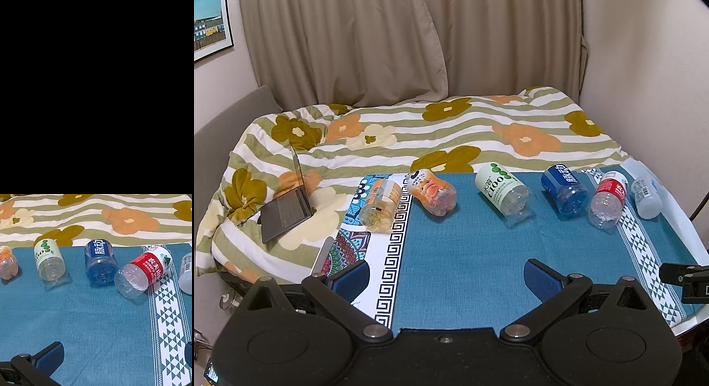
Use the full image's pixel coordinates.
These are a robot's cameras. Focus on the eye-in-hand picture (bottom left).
the blue cup @ (99, 262) actual length: 10.2 centimetres
the blue cup @ (99, 262) est. width: 6.2 centimetres
the blue cup @ (99, 262) z distance from camera: 34.9 centimetres
the red-labelled cup @ (144, 272) distance from viewpoint: 34.0 centimetres
